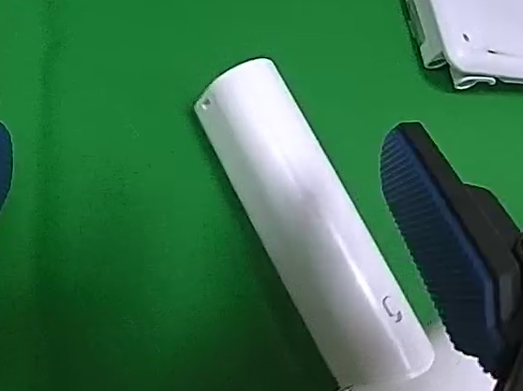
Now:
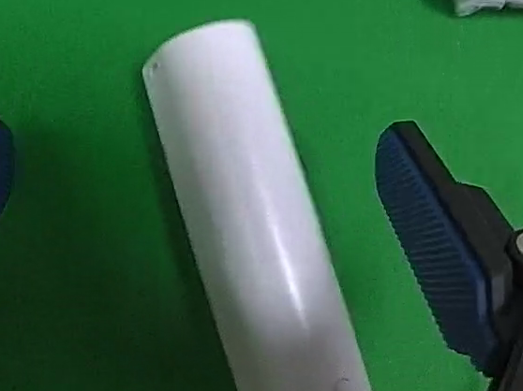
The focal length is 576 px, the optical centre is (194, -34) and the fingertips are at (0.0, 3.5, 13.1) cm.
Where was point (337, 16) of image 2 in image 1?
[357, 88]
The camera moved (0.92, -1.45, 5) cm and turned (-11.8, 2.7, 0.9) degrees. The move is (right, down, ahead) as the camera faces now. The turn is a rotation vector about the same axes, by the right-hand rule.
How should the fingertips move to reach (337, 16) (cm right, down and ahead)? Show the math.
Match in image 1: (357, 88)
Lens distortion: too large to triangulate
Depth by eye ≈ 18.0 cm
Right of the camera = (x − centre x) × depth / focal length = (337 − 194) × 18.0 / 576 = 4.5 cm
Down from the camera = (y − centre y) × depth / focal length = (16 − (-34)) × 18.0 / 576 = 1.6 cm
From the fingertips = (right, down, depth) − fingertips = (4.5, 1.6, 18.0) − (0.0, 3.5, 13.1) = (4.5, -1.9, 4.9) cm
Would the fingertips close on that exact spot? no
